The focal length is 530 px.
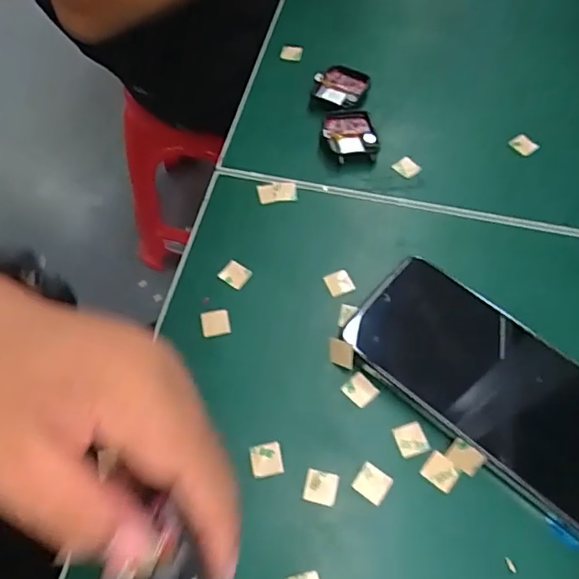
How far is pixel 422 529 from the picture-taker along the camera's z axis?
25.8 cm

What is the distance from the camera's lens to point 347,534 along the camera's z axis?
0.846 feet

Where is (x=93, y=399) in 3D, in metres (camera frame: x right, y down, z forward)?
(-0.067, 0.038, 0.182)

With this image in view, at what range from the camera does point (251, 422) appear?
0.938 ft

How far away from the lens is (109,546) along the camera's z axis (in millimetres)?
184

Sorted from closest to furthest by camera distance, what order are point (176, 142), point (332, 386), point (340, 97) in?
point (332, 386) < point (340, 97) < point (176, 142)

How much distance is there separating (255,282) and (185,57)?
1.929ft

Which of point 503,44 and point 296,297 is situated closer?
point 296,297

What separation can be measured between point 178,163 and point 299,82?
3.065 ft

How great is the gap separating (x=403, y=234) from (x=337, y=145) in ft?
0.267

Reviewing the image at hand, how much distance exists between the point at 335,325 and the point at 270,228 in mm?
83

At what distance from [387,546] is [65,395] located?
167 mm

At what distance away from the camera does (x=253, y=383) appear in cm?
29.9

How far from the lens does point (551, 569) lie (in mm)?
247

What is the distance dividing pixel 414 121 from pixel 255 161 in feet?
0.426

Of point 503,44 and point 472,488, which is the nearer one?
point 472,488

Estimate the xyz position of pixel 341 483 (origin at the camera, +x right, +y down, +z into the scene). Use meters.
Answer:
(0.027, 0.099, 0.270)

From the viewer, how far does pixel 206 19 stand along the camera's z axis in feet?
2.350

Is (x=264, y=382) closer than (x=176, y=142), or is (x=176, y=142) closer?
(x=264, y=382)

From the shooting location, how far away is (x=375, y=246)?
344 millimetres

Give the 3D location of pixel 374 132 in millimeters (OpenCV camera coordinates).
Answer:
(60, -111, 375)

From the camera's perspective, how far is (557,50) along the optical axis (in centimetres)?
42.3

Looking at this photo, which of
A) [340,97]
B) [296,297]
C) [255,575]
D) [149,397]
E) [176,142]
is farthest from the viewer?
[176,142]
